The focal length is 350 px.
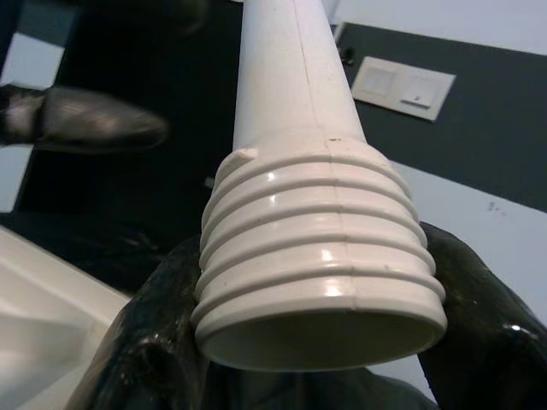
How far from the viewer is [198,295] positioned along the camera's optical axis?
0.206 ft

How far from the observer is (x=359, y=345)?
72mm

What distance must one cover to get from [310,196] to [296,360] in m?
0.037

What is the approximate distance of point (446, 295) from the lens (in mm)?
63

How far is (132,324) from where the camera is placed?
61 millimetres

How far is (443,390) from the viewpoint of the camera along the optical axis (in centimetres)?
6.7

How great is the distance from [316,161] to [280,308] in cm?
2.8

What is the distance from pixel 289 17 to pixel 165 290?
8.8 centimetres

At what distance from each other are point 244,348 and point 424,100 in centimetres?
61.4

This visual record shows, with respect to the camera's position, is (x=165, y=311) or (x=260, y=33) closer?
(x=165, y=311)

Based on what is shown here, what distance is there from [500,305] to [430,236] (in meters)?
0.020

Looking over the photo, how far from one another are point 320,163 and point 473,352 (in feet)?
0.138

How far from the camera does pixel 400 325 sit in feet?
0.228

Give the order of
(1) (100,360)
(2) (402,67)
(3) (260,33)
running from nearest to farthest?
(1) (100,360) → (3) (260,33) → (2) (402,67)

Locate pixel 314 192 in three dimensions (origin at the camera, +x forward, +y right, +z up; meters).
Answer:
(0.062, 0.007, 0.001)

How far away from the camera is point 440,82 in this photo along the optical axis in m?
0.583

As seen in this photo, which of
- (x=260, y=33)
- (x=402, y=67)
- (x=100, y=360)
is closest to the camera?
(x=100, y=360)

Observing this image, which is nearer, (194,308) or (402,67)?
(194,308)

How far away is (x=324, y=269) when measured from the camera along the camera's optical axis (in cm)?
5.4

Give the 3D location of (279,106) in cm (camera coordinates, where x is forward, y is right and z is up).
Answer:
(8.1, 0.1, 2.2)

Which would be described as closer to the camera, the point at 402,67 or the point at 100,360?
the point at 100,360

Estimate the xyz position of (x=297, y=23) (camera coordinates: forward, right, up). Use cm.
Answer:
(10.5, 0.7, 5.4)

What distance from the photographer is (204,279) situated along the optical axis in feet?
0.202
